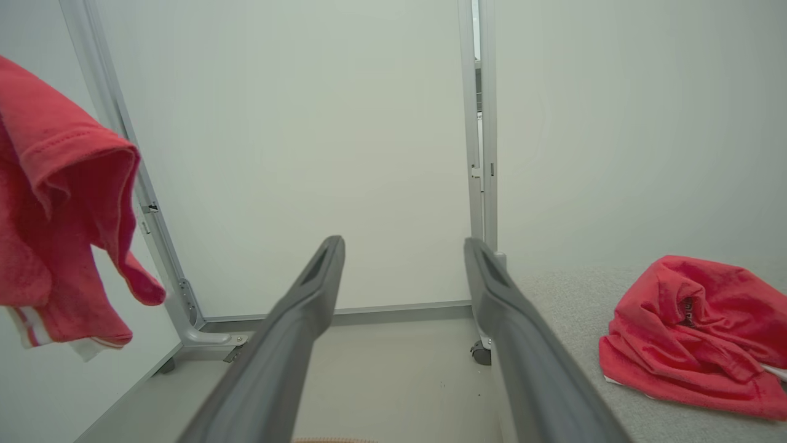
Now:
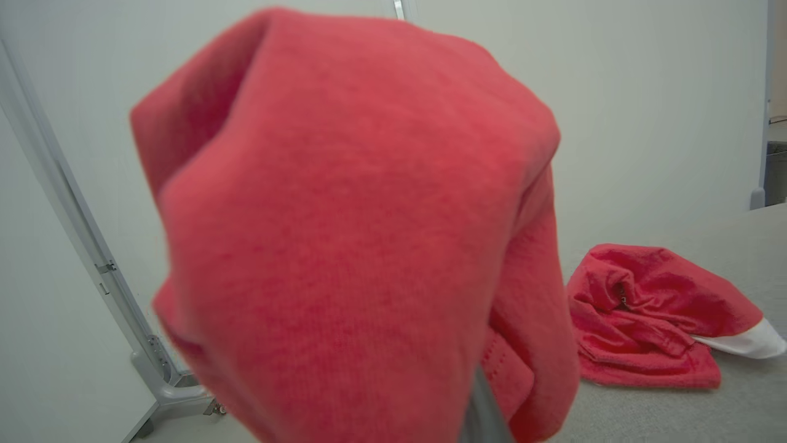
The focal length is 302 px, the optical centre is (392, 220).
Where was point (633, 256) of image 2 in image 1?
[708, 272]
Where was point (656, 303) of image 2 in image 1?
[727, 324]
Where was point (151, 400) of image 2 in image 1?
[176, 340]
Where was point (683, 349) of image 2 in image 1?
[750, 376]
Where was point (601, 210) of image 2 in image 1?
[651, 224]
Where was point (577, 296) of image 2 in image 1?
[643, 305]
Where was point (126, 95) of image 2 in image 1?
[188, 41]
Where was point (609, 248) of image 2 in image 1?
[682, 260]
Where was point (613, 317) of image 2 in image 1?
[677, 331]
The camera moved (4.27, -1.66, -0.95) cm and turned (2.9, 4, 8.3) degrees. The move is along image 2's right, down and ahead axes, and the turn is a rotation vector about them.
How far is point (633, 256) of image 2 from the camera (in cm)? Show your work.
Same point in image 1: (708, 272)
Lens distortion: too large to triangulate
Depth ≈ 31.3 cm
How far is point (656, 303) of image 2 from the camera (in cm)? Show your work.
Same point in image 1: (727, 324)
Lens distortion: too large to triangulate
Depth ≈ 29.4 cm
